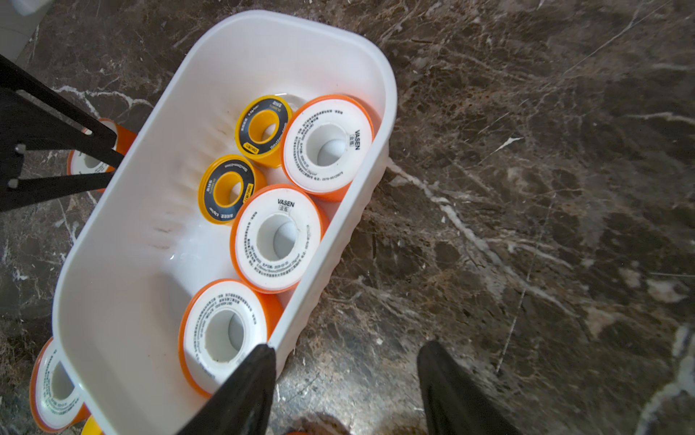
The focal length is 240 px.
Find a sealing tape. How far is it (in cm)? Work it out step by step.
Pixel: (329, 133)
Edge pixels: (301, 188), (349, 97)
Apparent span = sqrt((349 - 301)^2 + (188 - 97)^2) = 103 px
Physical span ≈ 7.1 cm
Depth = focal length * physical span / apparent span = 240 * 7.1 / 103 = 16.5 cm
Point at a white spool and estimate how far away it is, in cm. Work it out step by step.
Pixel: (230, 318)
Edge pixels: (181, 365), (257, 293)
Apparent span = sqrt((257 - 181)^2 + (365 - 293)^2) = 105 px
Physical span ≈ 7.2 cm
Depth = focal length * physical span / apparent span = 240 * 7.2 / 105 = 16.5 cm
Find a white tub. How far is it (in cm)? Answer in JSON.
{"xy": [148, 252], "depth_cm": 20.4}
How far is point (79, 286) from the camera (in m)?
0.168
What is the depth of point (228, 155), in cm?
20.6
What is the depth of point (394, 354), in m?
0.160
